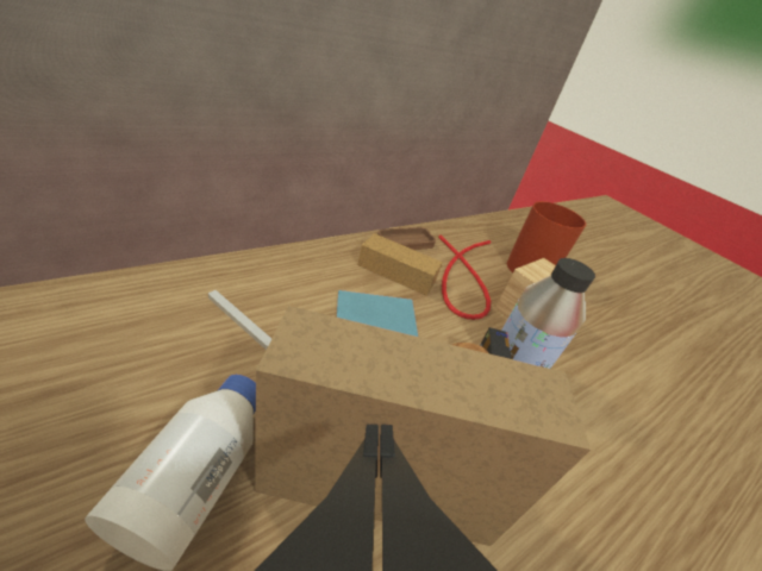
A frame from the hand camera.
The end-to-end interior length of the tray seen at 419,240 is 7.4 centimetres.
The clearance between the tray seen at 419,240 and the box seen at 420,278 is 2.1 centimetres.
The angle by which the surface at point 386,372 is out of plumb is 90 degrees.
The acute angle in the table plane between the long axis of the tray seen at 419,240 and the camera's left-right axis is 25 degrees.
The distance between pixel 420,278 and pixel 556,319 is 16.5 centimetres.
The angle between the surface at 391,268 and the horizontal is 90 degrees.
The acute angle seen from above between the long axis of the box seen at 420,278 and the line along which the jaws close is 24 degrees.
